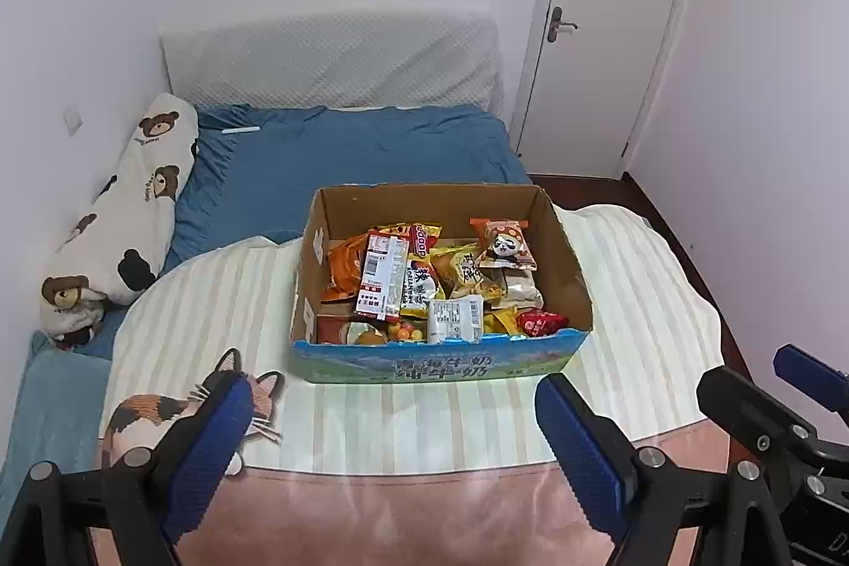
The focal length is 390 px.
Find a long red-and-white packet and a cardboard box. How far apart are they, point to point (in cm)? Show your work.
Long red-and-white packet: at (379, 275), depth ≈ 50.5 cm
Cardboard box: at (442, 280), depth ≈ 53.9 cm
Offset in the image plane ≈ 8.7 cm
Depth offset = 53.9 - 50.5 = 3.4 cm
Distance = √(offset in the image plane² + depth offset²) = √(8.7² + 3.4²) = 9.3 cm
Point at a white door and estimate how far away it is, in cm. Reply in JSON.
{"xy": [608, 3], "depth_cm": 132.4}
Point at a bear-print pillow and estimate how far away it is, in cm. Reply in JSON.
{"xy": [131, 218], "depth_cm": 98.3}
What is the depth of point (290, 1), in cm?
134.7
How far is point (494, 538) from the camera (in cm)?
35.1
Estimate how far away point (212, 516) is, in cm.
34.3
